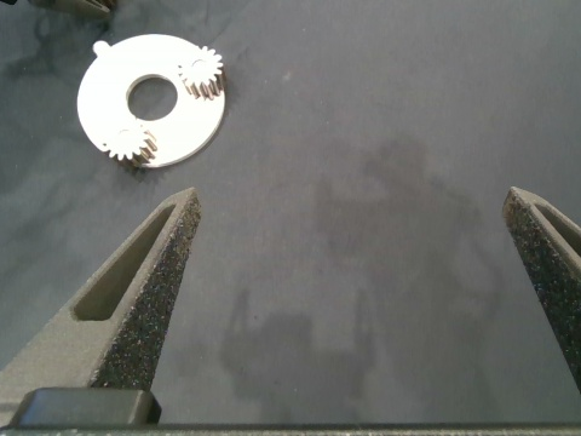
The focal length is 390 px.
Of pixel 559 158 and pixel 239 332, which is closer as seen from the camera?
pixel 239 332

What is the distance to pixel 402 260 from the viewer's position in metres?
0.359

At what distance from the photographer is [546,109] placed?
15.40 inches

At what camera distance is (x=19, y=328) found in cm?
35.0

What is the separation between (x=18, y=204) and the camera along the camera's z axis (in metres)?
0.374

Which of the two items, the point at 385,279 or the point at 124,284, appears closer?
the point at 124,284

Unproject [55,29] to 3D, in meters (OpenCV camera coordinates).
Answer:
(-0.238, -0.191, 0.412)

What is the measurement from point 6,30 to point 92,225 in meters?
0.226

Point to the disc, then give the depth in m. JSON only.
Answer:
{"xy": [104, 109], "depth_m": 0.384}

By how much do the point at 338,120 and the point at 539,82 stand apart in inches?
8.68

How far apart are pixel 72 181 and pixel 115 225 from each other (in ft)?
0.201

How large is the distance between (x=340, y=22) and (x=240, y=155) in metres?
0.182

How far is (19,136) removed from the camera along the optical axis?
1.273ft

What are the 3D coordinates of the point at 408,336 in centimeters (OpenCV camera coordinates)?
(10.6, 10.6, 34.5)

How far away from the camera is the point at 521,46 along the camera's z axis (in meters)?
0.407

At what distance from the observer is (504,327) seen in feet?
1.135

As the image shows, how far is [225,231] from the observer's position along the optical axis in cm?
36.6

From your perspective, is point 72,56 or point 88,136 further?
point 72,56
